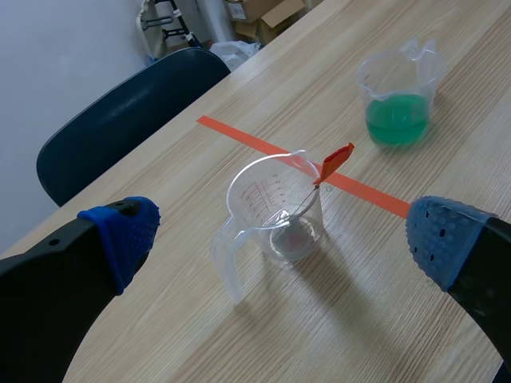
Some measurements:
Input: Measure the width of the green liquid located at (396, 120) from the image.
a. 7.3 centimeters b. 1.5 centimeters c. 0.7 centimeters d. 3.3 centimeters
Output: a
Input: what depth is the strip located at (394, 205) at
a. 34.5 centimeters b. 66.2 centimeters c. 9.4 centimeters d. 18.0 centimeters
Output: a
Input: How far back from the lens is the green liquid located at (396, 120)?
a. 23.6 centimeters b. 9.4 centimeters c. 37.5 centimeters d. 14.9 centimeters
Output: c
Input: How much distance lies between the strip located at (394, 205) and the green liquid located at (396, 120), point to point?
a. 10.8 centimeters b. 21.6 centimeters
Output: a
